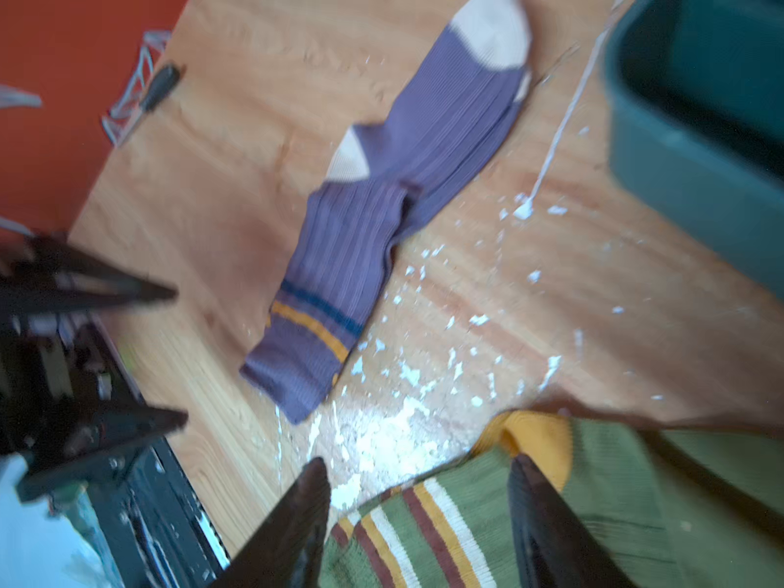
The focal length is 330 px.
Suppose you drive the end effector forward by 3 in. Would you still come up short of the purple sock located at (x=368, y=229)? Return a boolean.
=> True
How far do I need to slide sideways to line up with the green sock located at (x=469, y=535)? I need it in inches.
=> 1.2 to the right
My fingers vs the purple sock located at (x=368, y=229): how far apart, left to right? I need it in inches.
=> 1.5 to the left
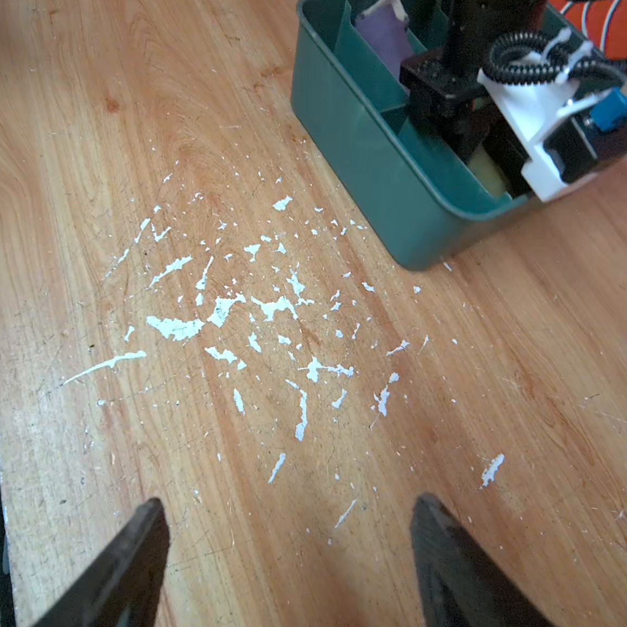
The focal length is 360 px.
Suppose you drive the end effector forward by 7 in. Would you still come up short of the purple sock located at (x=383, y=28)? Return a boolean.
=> True
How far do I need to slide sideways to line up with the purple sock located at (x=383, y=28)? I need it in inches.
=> 3.6 to the right
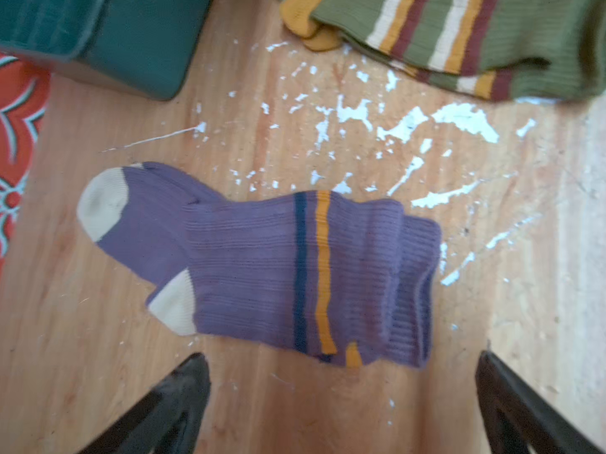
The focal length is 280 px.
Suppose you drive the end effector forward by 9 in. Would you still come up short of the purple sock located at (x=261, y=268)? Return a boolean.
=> False
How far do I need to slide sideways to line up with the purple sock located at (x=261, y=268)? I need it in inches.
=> 2.0 to the left
